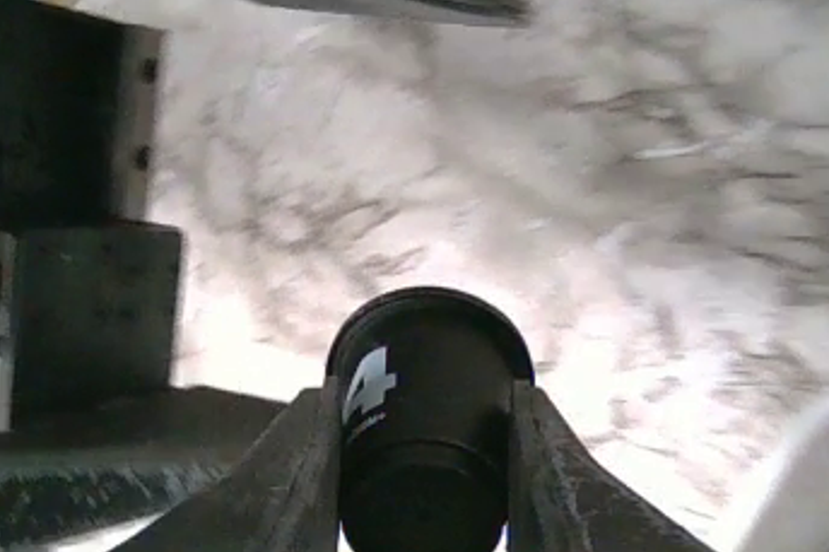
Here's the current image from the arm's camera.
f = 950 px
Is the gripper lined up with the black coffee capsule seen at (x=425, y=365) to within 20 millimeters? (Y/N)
Y.
